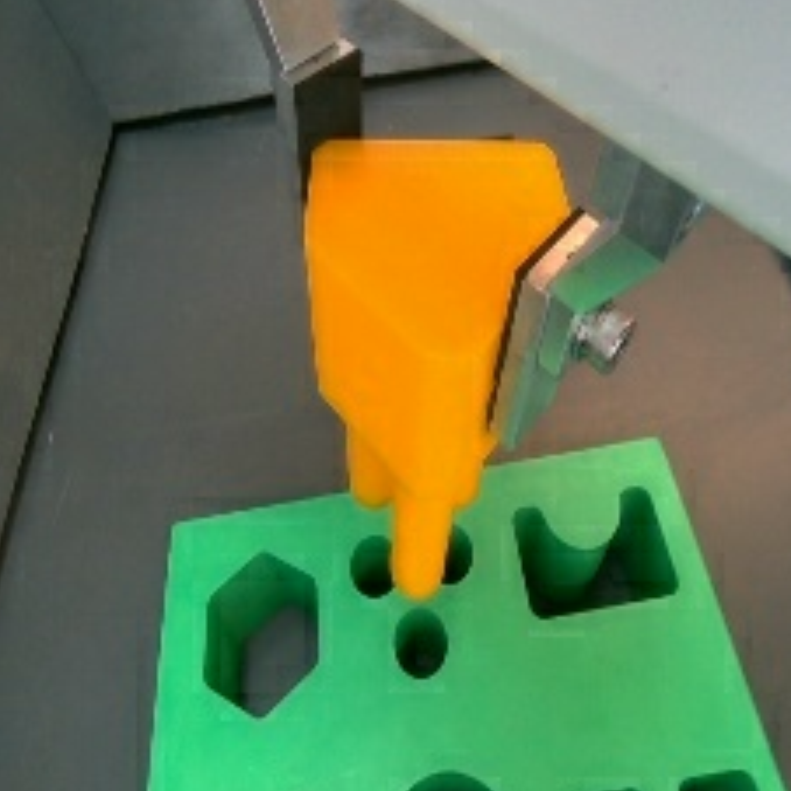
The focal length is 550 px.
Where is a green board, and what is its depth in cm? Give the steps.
Position in the image: (579, 666)
Endpoints: (162, 651), (733, 651)
Size in pixels = 733 - 162 = 571 px
Physical size ≈ 22.9 cm
Depth = focal length · physical size / size in pixels = 550 · 22.9 / 571 = 22.1 cm
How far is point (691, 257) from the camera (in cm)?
36.4
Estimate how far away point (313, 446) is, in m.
0.327
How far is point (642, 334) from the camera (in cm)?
34.0
